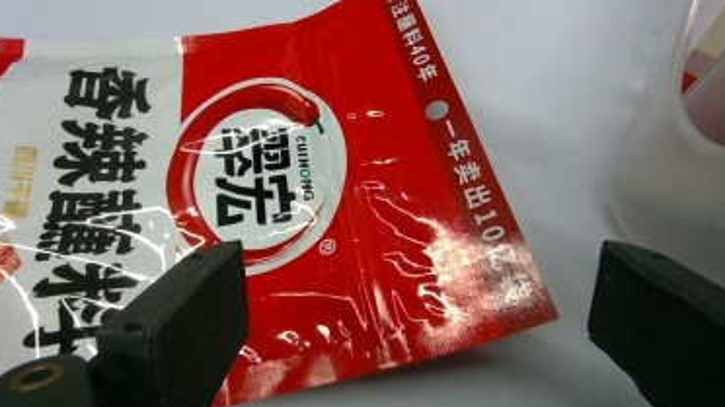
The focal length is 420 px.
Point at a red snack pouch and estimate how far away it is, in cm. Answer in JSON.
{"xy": [279, 137], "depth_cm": 15.3}
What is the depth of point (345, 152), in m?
0.145
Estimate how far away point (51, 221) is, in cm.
13.1
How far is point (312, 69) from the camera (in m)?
0.167
